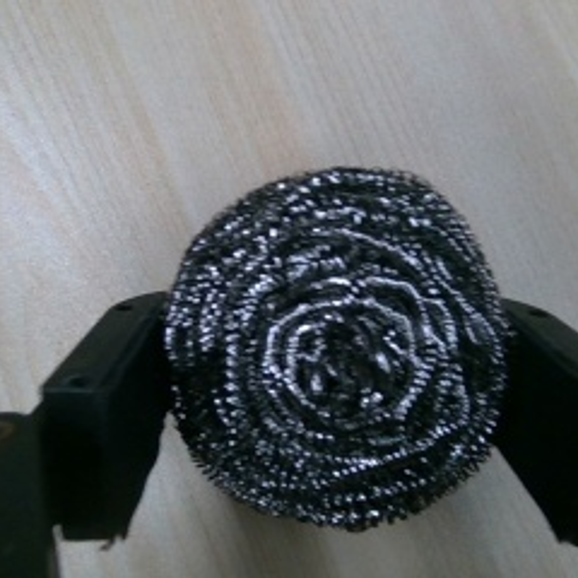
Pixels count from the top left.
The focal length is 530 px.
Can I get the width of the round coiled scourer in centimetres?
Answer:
5.0 centimetres.
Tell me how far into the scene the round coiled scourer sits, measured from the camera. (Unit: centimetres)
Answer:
7.4 centimetres.
